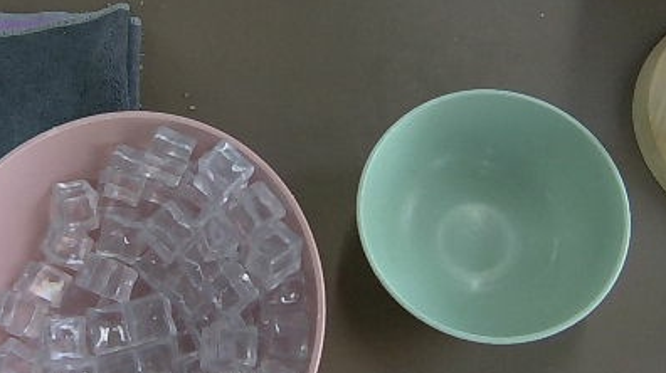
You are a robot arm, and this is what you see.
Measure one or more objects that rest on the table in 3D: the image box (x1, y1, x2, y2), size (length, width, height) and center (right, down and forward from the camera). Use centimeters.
1. green bowl: [357, 89, 631, 343]; [13.0, 12.9, 5.5]; [8.1, 2.0, 43.5] cm

